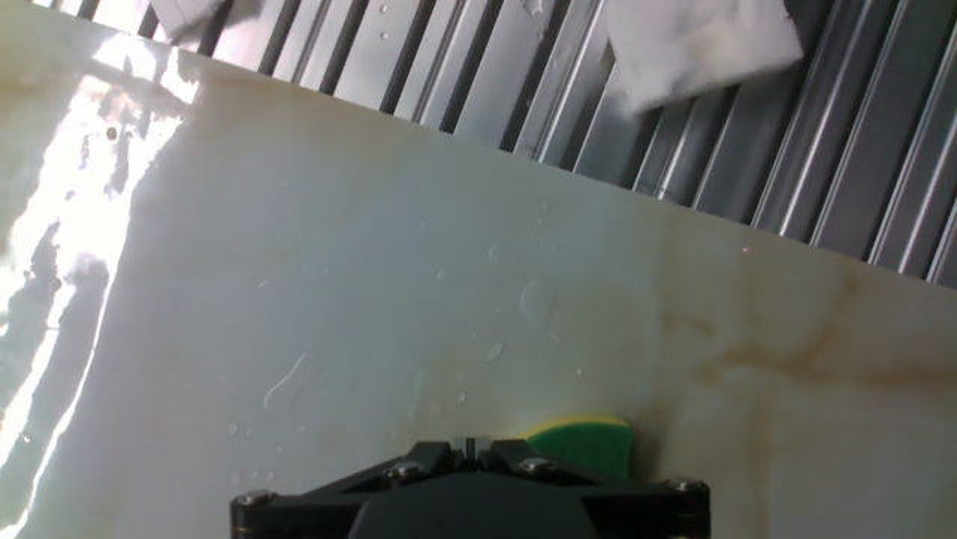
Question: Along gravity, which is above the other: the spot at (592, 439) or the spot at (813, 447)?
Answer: spot at (592, 439)

